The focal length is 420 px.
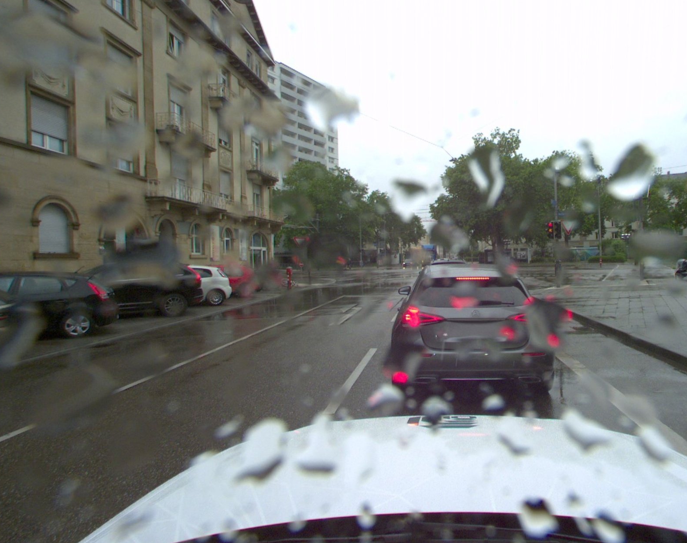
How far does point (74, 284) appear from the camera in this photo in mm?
11316

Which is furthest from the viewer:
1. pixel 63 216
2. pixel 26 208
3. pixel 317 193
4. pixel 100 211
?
pixel 317 193

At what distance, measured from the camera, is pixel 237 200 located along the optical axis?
32.4m

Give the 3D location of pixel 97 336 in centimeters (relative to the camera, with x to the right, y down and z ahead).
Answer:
(-546, 145, 1138)

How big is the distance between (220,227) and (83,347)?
2003cm

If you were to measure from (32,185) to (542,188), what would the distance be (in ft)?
176

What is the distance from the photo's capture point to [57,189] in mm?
18440

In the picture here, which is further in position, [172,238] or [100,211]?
[172,238]

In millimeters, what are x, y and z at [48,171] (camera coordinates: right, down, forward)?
(-10351, -3668, 18120)

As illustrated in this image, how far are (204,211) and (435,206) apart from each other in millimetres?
42325

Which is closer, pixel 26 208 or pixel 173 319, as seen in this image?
pixel 173 319

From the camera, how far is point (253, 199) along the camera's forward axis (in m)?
34.8

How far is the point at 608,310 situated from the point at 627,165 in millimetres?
4664

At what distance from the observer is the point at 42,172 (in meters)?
17.9

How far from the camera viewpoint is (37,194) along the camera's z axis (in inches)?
697

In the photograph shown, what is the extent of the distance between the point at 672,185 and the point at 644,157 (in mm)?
626

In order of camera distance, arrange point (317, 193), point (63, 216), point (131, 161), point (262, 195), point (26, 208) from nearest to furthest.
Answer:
point (26, 208) < point (63, 216) < point (131, 161) < point (262, 195) < point (317, 193)

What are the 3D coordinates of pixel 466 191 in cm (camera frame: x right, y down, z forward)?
(1805, -1140, 5856)

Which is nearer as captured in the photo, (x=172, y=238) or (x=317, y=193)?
(x=172, y=238)

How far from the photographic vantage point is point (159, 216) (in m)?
24.0

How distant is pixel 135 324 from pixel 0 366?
4.30 metres

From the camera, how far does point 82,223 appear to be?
64.2ft

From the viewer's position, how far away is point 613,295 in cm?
1208
